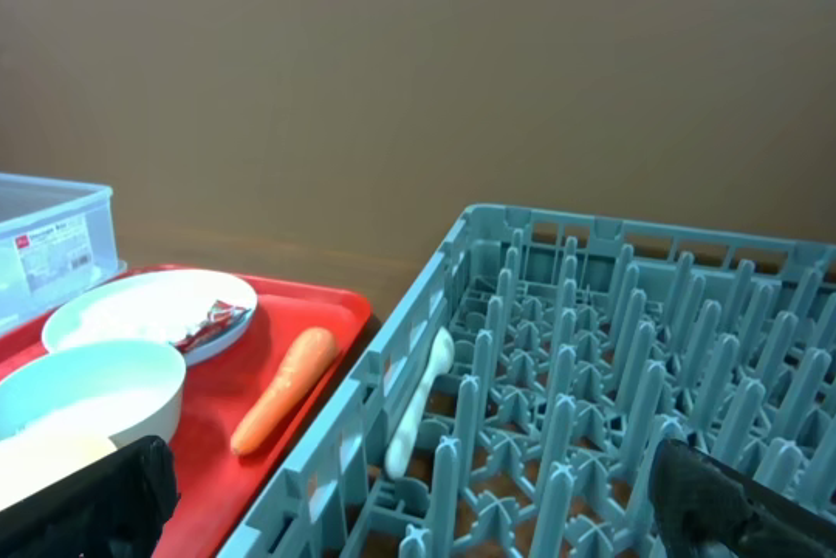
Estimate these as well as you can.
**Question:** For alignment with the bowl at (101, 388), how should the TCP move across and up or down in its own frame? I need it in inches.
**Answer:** 9 in to the left; 6 in down.

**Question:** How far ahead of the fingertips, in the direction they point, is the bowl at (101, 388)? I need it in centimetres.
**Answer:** 23 cm.

